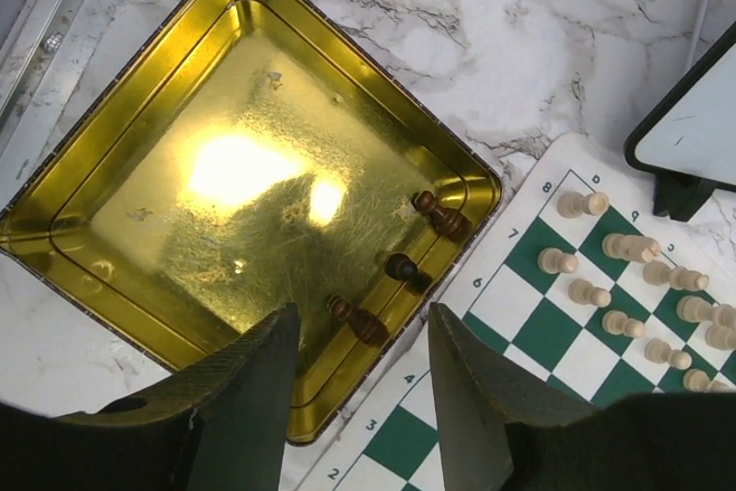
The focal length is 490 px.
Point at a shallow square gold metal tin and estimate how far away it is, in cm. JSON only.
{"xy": [211, 207], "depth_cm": 26.3}
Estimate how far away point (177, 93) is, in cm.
25.1
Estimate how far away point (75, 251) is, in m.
0.242
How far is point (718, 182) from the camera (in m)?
0.289
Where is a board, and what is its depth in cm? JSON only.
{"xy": [373, 475], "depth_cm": 29.9}
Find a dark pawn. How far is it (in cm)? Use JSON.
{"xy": [369, 330], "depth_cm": 25.9}
